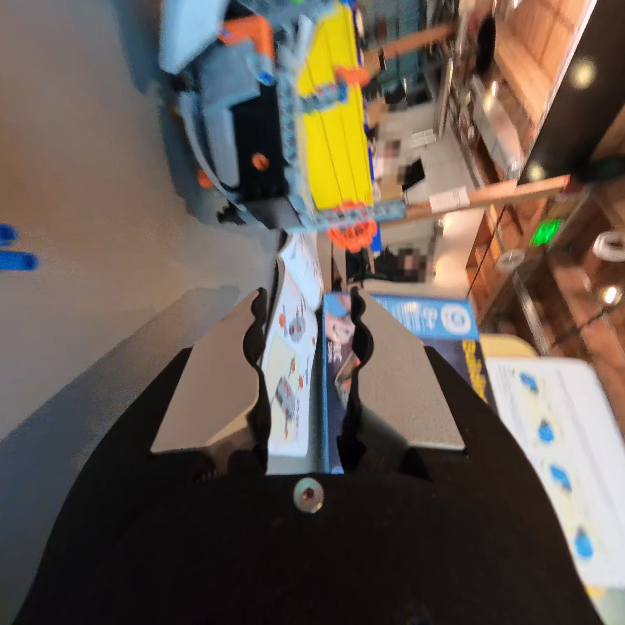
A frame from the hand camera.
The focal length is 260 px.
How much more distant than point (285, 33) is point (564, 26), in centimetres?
322

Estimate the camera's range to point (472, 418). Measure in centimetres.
7

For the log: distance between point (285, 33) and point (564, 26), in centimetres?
577

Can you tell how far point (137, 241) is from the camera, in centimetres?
12

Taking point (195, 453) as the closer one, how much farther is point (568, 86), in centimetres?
214

